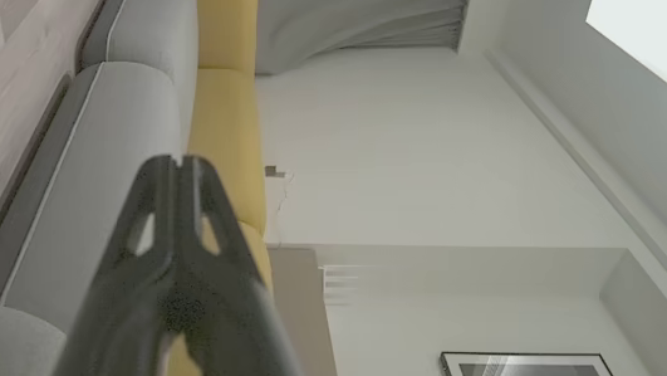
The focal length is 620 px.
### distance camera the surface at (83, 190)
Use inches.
The surface at (83, 190) sits about 51.0 in away.

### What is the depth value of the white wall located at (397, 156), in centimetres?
349.0 cm.

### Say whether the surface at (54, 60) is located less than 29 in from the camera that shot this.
Nope

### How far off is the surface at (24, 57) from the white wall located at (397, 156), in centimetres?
235.1 cm or so.

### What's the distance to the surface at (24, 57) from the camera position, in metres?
Approximately 1.420 m.

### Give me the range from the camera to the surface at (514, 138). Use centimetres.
383.0 cm from the camera.

